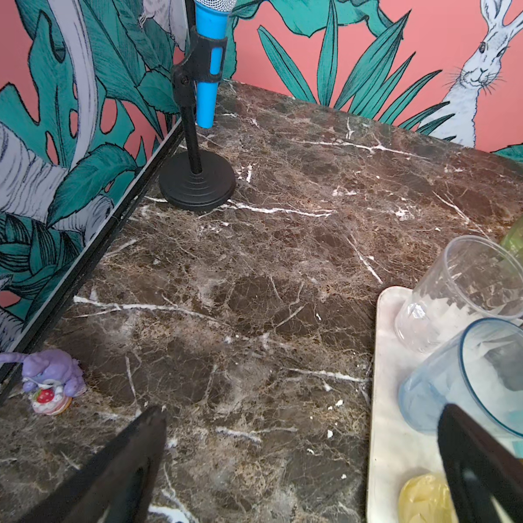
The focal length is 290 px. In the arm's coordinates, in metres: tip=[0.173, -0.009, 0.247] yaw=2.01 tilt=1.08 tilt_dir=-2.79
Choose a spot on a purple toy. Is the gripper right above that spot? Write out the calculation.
Purple toy: pixel (50, 367)
Where the gripper would land: (254, 455)
Gap right in the image ≈ -0.184 m
Gap up in the image ≈ 0.059 m
Image right, in the arm's axes = (cos(yaw), sin(yaw)) = (cos(2.01), sin(2.01)) = (-0.425, 0.905)
Image up, in the arm's axes = (-sin(yaw), cos(yaw)) = (-0.905, -0.425)
Move = gap right × image right + gap up × image up = -0.184 × (-0.425, 0.905) + 0.059 × (-0.905, -0.425) = (0.025, -0.192) m
Goal = tip + move = (0.173, -0.009) + (0.025, -0.192) = (0.198, -0.201) m
Length of the move = √(0.025² + (-0.192)²) = 0.194 m
Lined up (within 0.02 m)? 0.194 ≥ 0.02, so no
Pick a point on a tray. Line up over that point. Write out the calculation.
Tray: pixel (404, 456)
Where the gripper would land: (254, 455)
Gap right in the image ≈ 0.155 m
Gap up in the image ≈ -0.002 m
Image right, in the arm's axes = (cos(yaw), sin(yaw)) = (cos(2.01), sin(2.01)) = (-0.425, 0.905)
Image up, in the arm's axes = (-sin(yaw), cos(yaw)) = (-0.905, -0.425)
Move = gap right × image right + gap up × image up = 0.155 × (-0.425, 0.905) + (-0.002) × (-0.905, -0.425) = (-0.064, 0.141) m
Goal = tip + move = (0.173, -0.009) + (-0.064, 0.141) = (0.109, 0.132) m
Length of the move = √((-0.064)² + 0.141²) = 0.155 m
Lined up before the move (within 0.02 m)? 0.155 ≥ 0.02, so no
